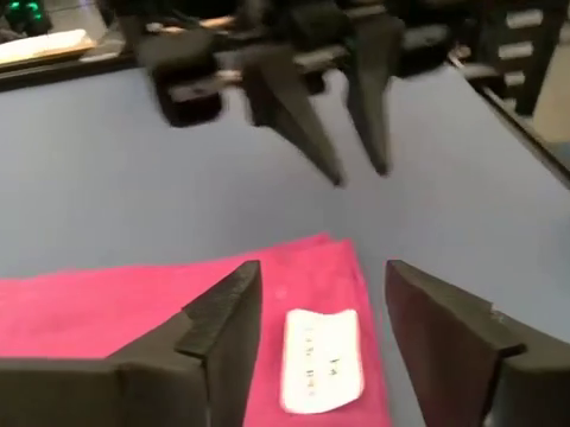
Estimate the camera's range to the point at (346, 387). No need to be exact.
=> 179 mm.
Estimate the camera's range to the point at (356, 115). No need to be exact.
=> 214 mm.
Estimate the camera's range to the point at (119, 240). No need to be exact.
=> 283 mm.
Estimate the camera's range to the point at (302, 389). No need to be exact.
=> 181 mm.
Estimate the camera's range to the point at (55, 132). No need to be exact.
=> 438 mm.
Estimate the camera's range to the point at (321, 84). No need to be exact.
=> 241 mm.
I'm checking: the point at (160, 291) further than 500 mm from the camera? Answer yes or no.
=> No.
